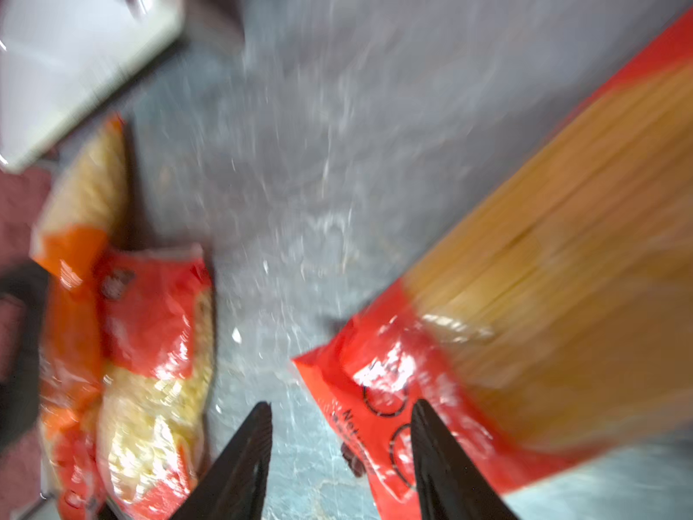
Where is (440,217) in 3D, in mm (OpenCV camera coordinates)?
(43, -19, 137)

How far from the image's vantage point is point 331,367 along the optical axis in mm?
135

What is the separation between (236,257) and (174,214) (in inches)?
3.86

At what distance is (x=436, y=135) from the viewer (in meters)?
0.137

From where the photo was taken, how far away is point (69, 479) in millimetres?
278

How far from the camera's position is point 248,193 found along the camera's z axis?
0.209 metres

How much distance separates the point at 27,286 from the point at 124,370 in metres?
0.134

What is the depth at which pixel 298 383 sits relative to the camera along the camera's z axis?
0.610ft

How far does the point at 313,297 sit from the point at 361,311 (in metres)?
0.034

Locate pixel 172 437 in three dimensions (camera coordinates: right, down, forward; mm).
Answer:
(-132, 125, 219)

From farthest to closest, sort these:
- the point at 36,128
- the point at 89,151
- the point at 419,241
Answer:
the point at 36,128, the point at 89,151, the point at 419,241

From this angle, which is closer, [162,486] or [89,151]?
[162,486]

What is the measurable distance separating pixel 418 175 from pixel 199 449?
0.256 m

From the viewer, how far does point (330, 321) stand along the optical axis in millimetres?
171

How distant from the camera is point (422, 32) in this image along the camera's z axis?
0.139 meters

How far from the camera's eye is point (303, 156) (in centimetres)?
18.0

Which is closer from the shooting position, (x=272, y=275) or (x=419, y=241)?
(x=419, y=241)

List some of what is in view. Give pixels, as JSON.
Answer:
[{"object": "red spaghetti pack", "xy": [534, 279]}]
